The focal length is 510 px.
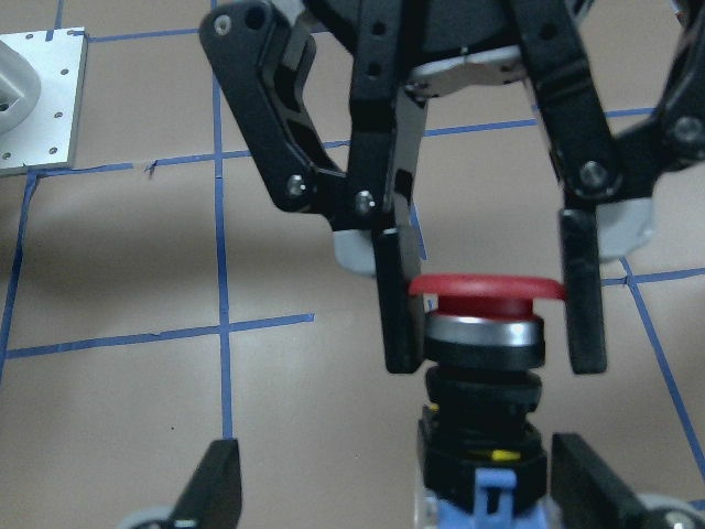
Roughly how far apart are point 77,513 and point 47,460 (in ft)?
0.21

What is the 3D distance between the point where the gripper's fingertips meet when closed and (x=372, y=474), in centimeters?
38.5

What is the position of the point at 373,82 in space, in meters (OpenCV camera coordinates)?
(0.005, -0.045, 0.126)

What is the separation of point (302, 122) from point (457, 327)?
0.242 ft

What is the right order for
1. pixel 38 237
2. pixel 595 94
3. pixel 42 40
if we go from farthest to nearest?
pixel 42 40 → pixel 38 237 → pixel 595 94

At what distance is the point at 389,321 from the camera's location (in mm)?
134

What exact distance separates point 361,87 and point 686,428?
576 mm

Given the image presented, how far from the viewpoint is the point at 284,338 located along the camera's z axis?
57.3 centimetres

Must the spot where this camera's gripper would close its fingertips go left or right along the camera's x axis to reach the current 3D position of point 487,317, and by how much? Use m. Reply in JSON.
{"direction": "right", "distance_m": 0.022}

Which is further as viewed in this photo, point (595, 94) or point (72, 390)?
point (72, 390)

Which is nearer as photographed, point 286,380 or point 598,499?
point 598,499

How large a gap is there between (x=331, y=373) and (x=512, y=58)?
46.9cm

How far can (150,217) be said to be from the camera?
2.094ft

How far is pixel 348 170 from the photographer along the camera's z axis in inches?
5.27

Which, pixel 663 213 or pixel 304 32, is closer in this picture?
pixel 304 32

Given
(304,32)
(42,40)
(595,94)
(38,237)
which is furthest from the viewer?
(42,40)

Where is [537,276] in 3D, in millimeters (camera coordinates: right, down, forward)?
(223, 14, 627)

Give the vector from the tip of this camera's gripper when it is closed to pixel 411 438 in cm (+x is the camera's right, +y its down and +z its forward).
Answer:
(4.7, 12.1, 36.9)

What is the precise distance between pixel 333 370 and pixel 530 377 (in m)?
0.44

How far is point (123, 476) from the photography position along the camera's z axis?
0.51m

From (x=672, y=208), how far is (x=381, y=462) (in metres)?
0.48

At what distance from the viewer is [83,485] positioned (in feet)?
1.67

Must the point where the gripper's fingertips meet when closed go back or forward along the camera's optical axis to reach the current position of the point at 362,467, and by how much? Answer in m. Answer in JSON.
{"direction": "forward", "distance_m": 0.357}

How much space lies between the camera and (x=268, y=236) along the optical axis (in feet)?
2.06

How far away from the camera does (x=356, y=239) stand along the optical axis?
0.14 meters

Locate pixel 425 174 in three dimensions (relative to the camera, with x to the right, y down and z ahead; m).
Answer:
(0.092, -0.117, 0.668)

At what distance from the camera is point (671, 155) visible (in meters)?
0.11
